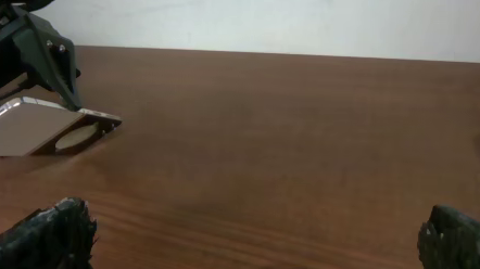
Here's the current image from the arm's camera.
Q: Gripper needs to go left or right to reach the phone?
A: left
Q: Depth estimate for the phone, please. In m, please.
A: 0.285m
